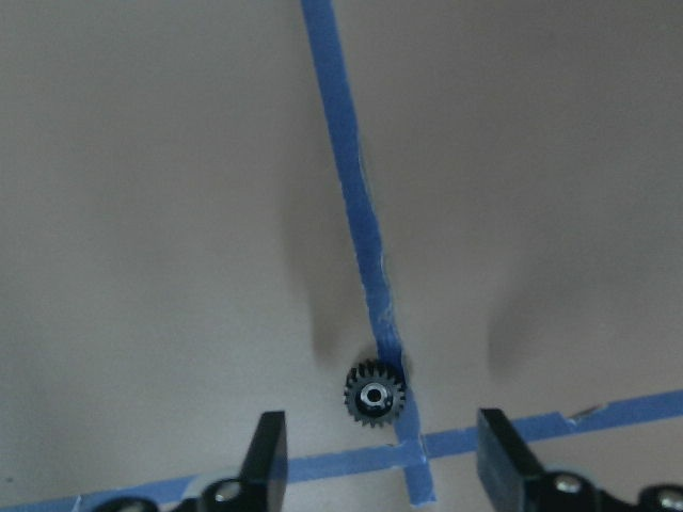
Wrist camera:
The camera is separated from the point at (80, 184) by 18 cm.
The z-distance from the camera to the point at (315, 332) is 18 cm.
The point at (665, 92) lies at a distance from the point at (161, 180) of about 17 cm.
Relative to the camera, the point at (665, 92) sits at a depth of 16 cm.
